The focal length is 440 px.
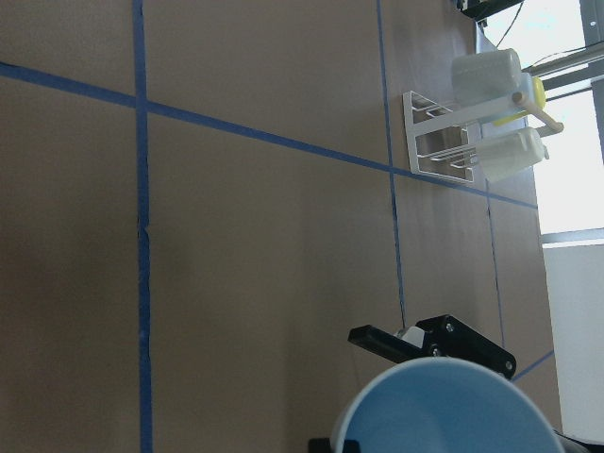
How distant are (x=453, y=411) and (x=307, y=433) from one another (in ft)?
0.88

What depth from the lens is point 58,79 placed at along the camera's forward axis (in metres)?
0.31

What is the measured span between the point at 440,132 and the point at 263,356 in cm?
55.5

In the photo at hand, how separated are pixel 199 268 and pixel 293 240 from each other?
12.4 cm

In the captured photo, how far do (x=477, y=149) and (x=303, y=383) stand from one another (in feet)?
1.52

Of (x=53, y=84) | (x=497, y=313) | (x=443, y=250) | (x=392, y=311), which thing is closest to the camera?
(x=53, y=84)

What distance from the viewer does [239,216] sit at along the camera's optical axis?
1.383 feet

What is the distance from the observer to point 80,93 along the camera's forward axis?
32.2 centimetres

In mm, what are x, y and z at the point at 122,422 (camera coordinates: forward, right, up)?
(318, -131, -140)

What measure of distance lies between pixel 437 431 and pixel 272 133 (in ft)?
1.09

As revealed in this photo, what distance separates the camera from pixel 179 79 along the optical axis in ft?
1.27

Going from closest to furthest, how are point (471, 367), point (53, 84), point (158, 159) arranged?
point (471, 367), point (53, 84), point (158, 159)

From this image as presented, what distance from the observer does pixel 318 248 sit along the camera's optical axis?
50.4 centimetres

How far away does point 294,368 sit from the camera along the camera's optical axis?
17.91 inches

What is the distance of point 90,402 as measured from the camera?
0.30 metres

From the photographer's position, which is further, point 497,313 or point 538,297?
point 538,297

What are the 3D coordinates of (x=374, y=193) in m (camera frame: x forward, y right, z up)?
(0.607, 0.099, 0.048)

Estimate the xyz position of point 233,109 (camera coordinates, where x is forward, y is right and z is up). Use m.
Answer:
(0.432, -0.068, 0.117)

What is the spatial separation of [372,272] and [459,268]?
11.11 inches

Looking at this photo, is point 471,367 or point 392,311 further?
point 392,311

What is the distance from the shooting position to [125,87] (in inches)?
13.76

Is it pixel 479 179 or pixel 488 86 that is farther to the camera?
pixel 479 179

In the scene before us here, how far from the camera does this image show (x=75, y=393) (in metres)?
0.30
